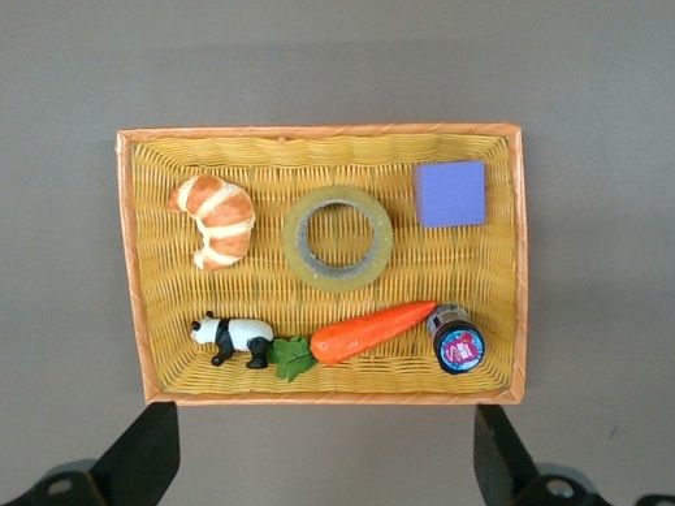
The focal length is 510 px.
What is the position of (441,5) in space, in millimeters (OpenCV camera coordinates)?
(110, -261, 521)

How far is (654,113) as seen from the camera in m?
0.526

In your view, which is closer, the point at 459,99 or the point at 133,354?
the point at 459,99

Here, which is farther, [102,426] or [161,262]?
[102,426]

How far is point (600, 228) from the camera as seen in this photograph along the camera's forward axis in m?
0.547

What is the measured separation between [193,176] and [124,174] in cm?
7.5

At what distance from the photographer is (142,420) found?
5.46 inches

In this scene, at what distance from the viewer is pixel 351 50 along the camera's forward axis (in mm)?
533

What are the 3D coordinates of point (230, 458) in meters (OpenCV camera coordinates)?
(-0.127, 0.246, 0.612)

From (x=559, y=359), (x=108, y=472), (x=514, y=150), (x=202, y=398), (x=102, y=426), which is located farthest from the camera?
(x=102, y=426)

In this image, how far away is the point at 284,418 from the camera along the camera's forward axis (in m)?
0.601

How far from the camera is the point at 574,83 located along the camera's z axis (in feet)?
1.725

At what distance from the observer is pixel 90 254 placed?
0.581 meters

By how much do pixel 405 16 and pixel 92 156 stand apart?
1.224 feet

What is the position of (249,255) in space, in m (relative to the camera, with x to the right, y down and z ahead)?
(-0.098, 0.003, 0.565)

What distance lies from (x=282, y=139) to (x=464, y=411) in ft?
1.221

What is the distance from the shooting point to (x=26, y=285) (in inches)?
23.25

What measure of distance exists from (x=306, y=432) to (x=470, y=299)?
24.9cm

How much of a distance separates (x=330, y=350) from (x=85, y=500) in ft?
1.453

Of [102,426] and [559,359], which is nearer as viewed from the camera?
[559,359]

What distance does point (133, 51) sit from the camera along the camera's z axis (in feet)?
1.787

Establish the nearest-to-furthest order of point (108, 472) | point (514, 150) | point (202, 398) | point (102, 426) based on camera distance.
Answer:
point (108, 472) → point (514, 150) → point (202, 398) → point (102, 426)

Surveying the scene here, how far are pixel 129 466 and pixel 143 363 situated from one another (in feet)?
1.442
